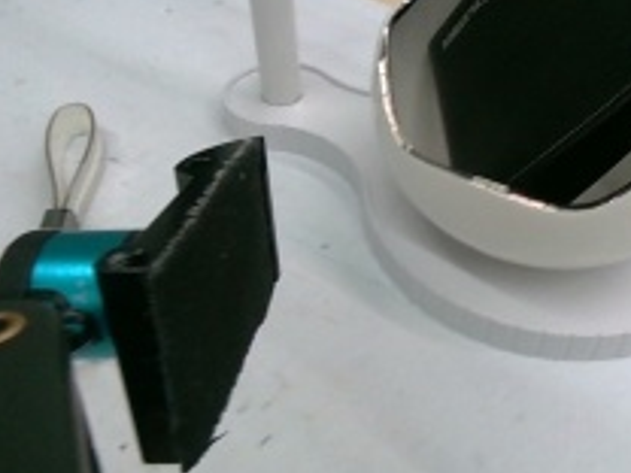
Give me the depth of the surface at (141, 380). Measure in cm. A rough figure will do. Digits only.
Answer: 8
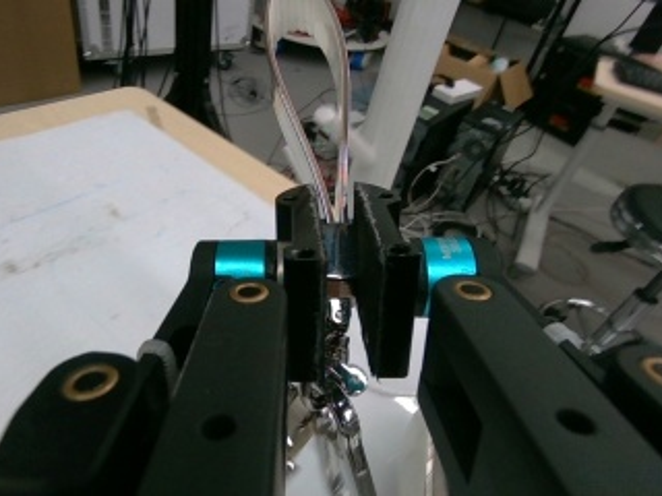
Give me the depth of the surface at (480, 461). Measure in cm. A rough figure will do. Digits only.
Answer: 6
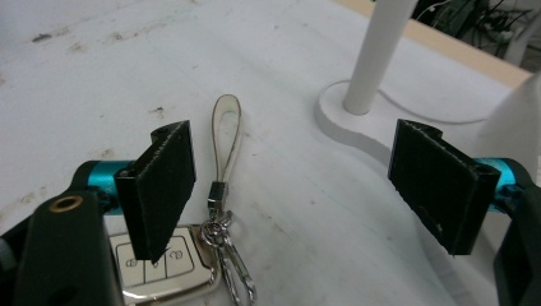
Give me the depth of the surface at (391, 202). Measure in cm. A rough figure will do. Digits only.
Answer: 17
